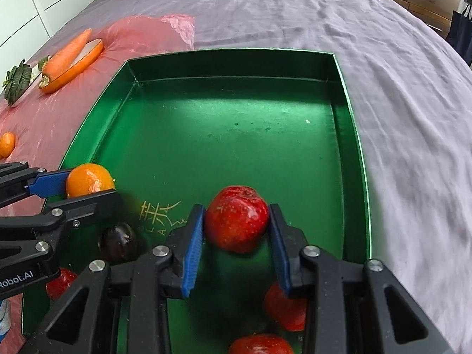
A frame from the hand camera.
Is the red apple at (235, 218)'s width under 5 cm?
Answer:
yep
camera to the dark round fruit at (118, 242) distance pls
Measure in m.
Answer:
0.110 m
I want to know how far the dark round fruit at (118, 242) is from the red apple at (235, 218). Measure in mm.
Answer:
74 mm
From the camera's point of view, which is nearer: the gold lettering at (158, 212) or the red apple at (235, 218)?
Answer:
the red apple
